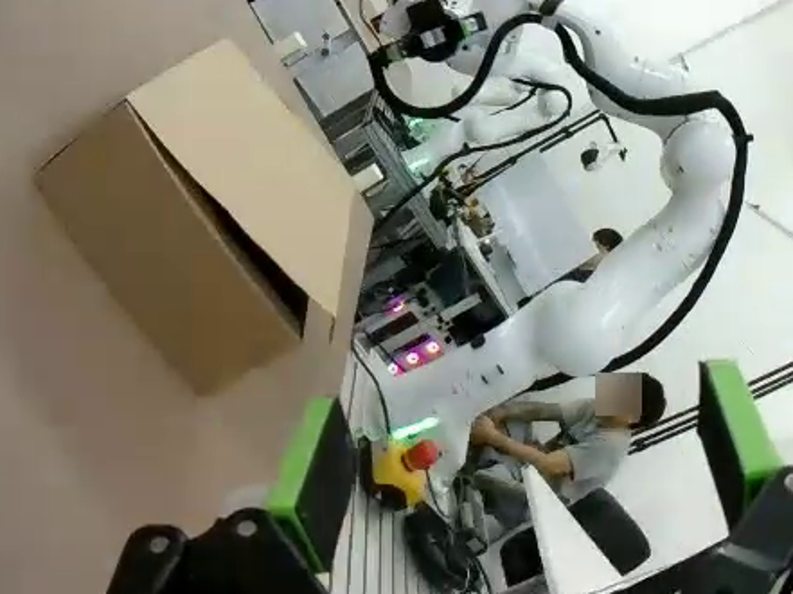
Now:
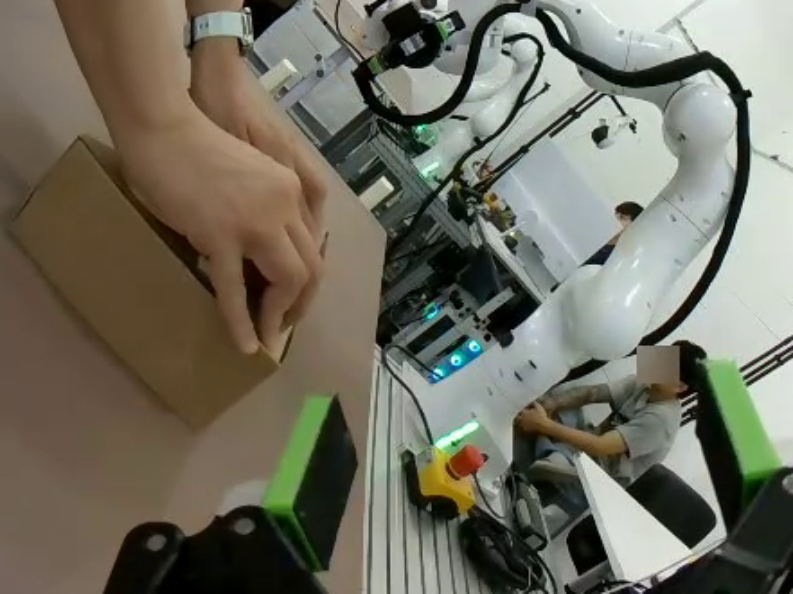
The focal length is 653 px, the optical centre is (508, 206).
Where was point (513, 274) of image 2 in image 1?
[483, 281]
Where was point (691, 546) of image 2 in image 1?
[624, 572]
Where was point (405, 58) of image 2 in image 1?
[423, 50]
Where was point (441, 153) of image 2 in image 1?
[431, 151]
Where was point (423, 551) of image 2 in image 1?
[368, 539]
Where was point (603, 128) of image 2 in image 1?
[593, 151]
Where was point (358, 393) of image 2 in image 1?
[333, 370]
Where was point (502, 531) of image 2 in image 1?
[446, 530]
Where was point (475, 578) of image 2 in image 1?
[415, 572]
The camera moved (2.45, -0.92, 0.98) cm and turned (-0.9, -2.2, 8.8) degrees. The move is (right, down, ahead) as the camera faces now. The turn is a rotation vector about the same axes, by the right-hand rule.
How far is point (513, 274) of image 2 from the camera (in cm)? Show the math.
Match in image 1: (483, 281)
Lens distortion: small
With the camera's turn undone = (483, 281) rotated by (0.9, 2.2, -8.8) degrees = (519, 272)
Parallax in x = 519 − 513 = 6 px, too small to triangulate
Depth ≈ 261.0 cm
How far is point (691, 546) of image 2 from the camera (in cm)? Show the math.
Match in image 1: (624, 572)
Lens distortion: too large to triangulate
Depth ≈ 170.9 cm
